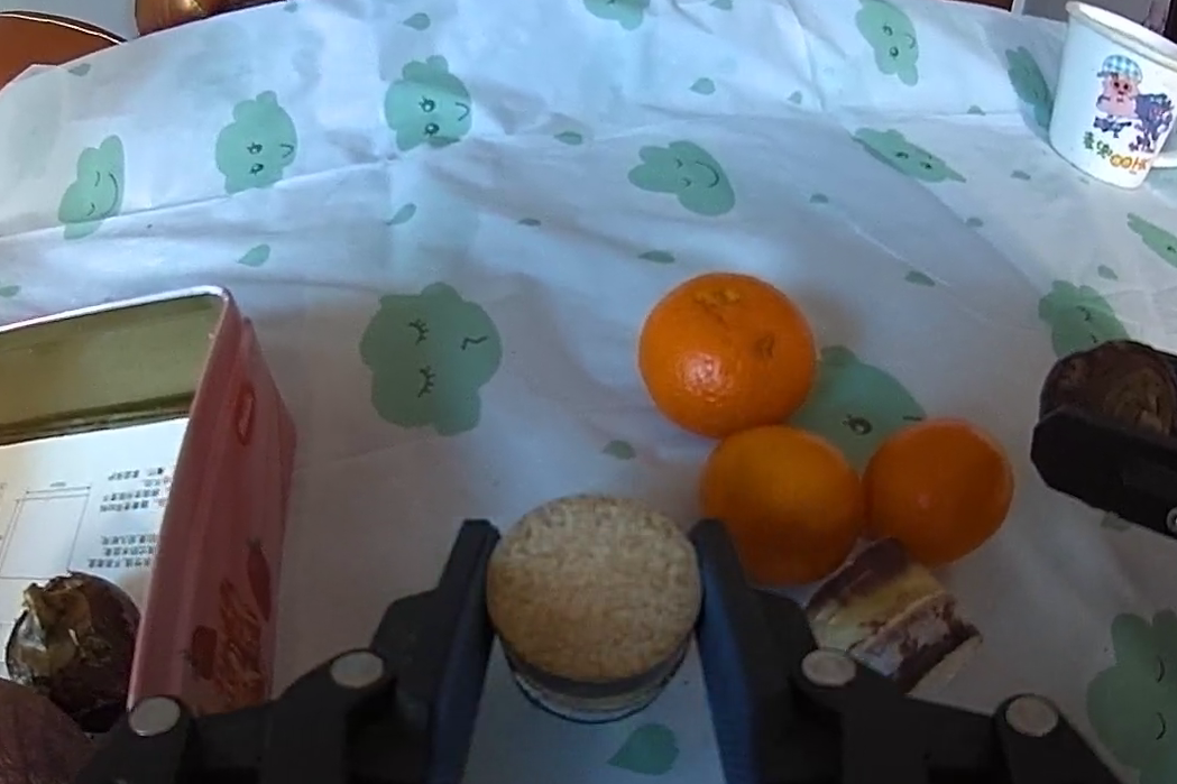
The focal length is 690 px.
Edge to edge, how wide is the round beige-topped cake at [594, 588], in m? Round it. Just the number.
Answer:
0.03
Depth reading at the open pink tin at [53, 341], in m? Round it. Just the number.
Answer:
0.15
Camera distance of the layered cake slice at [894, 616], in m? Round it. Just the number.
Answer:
0.11
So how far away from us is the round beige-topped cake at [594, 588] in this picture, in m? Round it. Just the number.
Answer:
0.10
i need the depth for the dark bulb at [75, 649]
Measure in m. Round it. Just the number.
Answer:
0.10
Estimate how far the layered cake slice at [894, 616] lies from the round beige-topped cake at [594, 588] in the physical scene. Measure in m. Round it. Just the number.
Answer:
0.06
